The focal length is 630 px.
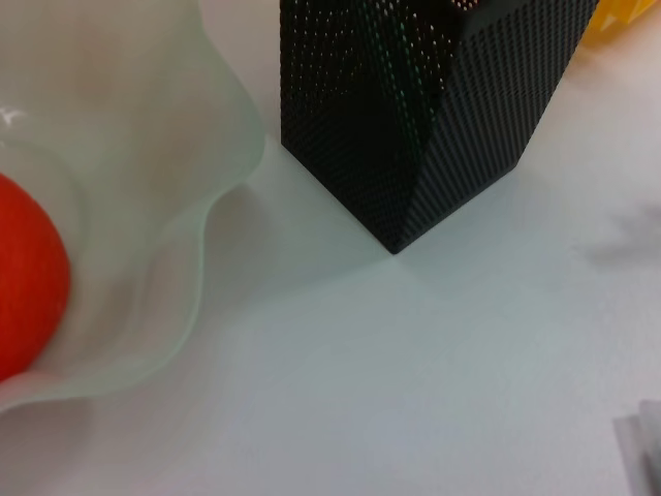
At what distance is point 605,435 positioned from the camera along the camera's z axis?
0.680ft

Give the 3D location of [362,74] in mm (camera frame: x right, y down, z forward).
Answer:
(12, -53, 190)

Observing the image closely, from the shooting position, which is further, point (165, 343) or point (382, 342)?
point (382, 342)

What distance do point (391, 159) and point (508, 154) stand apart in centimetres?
6.5

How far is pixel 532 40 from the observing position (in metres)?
0.183

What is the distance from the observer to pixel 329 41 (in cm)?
19.5

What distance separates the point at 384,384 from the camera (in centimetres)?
21.2

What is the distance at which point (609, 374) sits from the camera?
0.218 metres

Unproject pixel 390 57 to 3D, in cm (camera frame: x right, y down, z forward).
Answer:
(1.9, -5.4, 17.5)

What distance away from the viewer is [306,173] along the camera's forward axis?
0.845 ft

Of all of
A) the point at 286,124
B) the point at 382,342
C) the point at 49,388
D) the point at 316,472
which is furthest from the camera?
the point at 286,124

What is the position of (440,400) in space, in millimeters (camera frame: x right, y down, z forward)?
(39, 50, 211)

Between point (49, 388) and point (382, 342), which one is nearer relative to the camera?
point (49, 388)

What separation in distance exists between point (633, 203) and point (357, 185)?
0.381 feet

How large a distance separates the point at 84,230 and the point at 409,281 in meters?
0.123

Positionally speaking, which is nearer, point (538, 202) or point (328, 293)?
point (328, 293)

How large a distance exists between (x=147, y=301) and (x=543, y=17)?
14.2 centimetres

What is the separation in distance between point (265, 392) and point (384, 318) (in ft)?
0.163

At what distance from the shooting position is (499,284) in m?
0.235

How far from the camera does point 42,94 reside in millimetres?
259

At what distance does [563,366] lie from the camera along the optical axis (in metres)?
0.219

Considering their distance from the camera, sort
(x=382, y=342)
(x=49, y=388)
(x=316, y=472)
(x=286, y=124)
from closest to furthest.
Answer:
(x=49, y=388)
(x=316, y=472)
(x=382, y=342)
(x=286, y=124)

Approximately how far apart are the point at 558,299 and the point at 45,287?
176 millimetres
